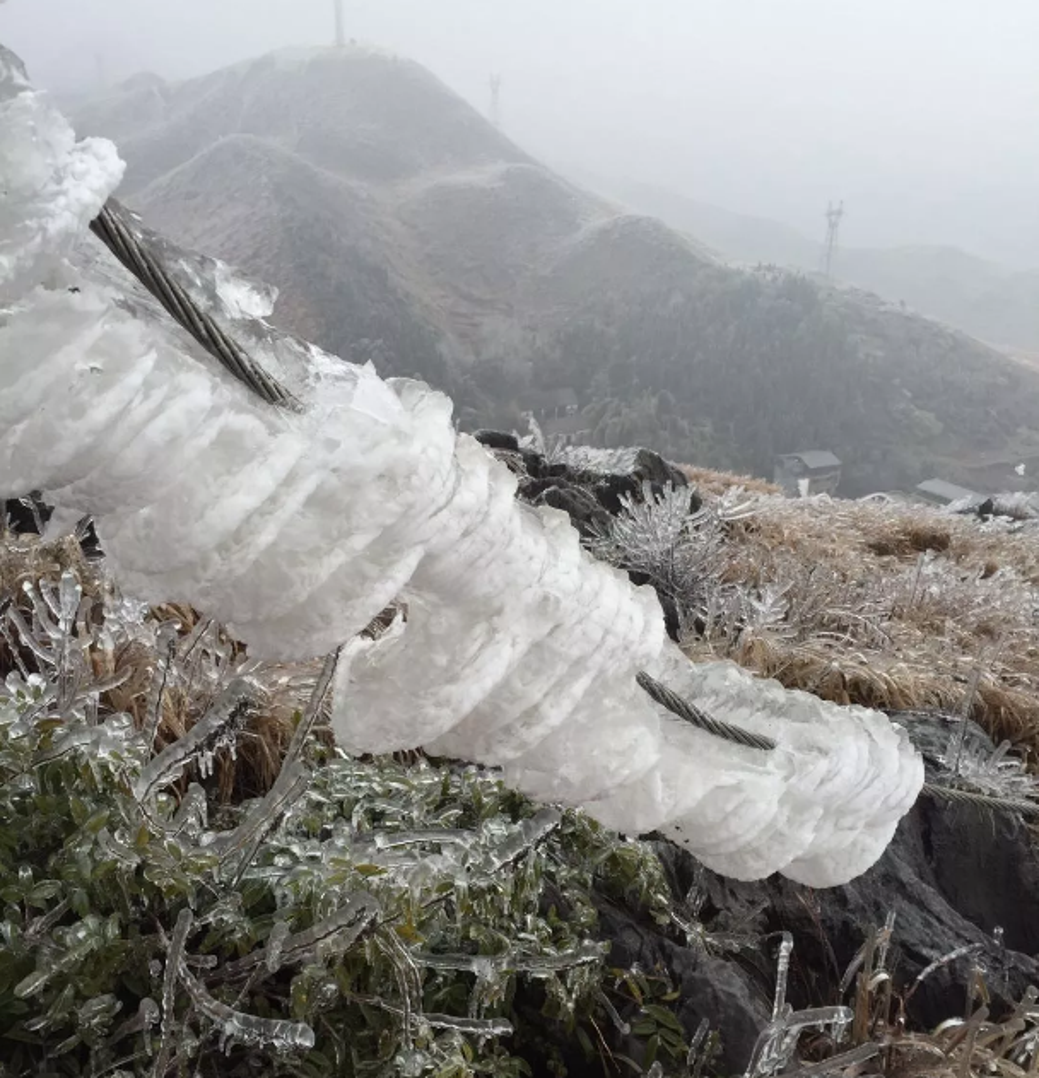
[INFO] width of the icicle @ (315, 937): 1 inch.
[INFO] true length of the icicle @ (315, 937): 6 inches.
[INFO] lens-to-icicle @ (315, 937) distance: 37 inches.
